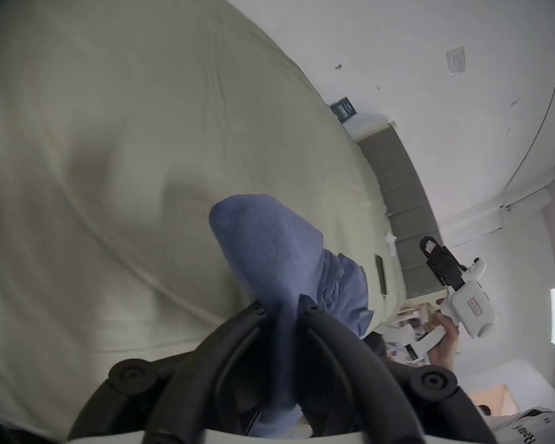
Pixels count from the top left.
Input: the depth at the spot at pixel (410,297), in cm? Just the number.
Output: 88.7
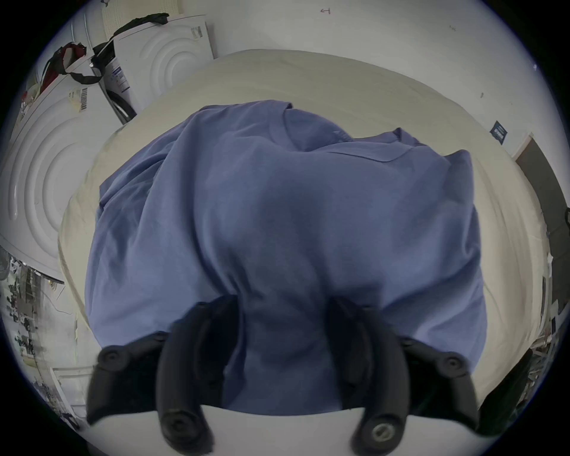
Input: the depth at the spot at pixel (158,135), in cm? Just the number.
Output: 19.6
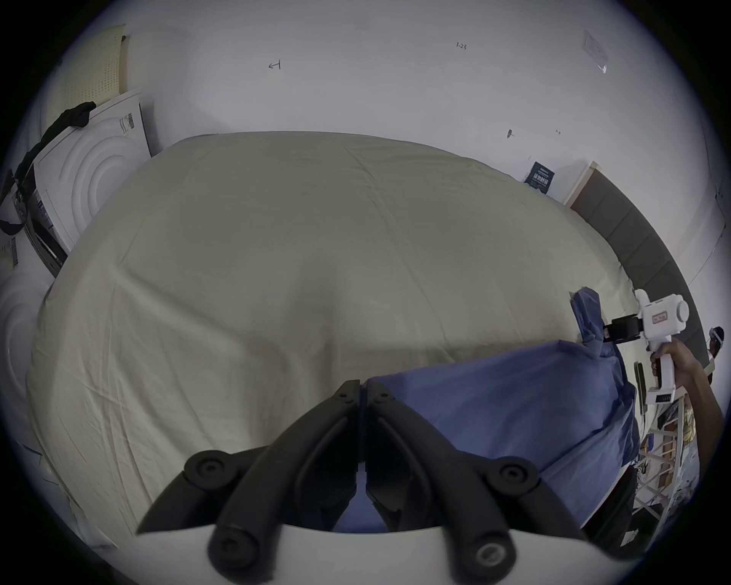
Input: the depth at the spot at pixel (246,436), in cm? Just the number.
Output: 13.5
